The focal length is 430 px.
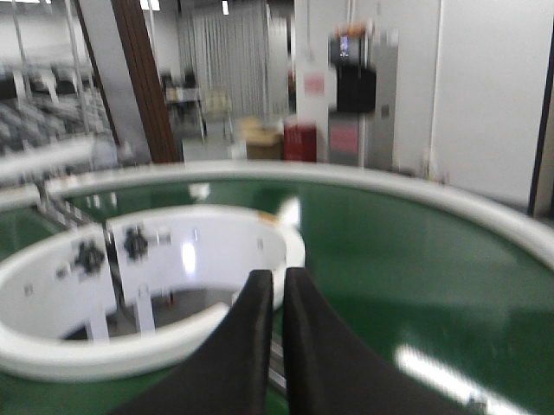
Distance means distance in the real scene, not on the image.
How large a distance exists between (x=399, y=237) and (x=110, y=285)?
734 millimetres

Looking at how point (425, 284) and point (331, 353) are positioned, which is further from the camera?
point (425, 284)

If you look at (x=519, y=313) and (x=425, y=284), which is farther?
(x=425, y=284)

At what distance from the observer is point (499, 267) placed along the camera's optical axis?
2.911ft

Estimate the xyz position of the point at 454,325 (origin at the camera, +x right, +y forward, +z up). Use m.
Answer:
(0.286, 0.705, -0.216)

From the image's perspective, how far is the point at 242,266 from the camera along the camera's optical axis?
1.132 meters

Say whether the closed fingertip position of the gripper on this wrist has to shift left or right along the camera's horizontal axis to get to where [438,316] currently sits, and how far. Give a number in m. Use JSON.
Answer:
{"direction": "right", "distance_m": 0.270}

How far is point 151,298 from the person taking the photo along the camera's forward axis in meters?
1.195

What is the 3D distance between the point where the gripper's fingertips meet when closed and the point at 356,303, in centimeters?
71.8

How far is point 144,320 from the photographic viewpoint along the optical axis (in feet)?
3.883

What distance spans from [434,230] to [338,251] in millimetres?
271

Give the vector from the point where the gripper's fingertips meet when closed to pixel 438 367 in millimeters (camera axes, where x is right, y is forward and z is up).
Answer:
(231, 505, -223)

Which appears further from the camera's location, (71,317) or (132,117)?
(132,117)

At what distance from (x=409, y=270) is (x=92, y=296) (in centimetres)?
75.2

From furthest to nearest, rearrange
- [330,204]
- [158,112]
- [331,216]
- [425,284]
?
[158,112] > [330,204] > [331,216] > [425,284]

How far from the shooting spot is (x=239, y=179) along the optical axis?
5.298ft

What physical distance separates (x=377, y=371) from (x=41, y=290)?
1.019 m

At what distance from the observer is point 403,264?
0.918 meters

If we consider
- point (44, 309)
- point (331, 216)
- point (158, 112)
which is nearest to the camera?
point (44, 309)

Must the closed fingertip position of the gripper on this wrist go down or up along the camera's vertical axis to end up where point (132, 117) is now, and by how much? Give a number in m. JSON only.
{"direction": "up", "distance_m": 0.399}

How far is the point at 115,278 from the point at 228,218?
32.6 centimetres

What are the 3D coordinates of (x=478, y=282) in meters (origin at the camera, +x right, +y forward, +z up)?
(0.386, 0.835, -0.173)

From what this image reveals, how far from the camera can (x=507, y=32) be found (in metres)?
2.975

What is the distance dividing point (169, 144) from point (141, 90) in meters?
0.281

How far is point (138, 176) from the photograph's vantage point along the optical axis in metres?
1.618

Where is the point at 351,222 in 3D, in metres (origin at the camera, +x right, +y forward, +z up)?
(0.197, 1.159, -0.081)

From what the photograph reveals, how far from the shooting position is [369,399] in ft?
0.246
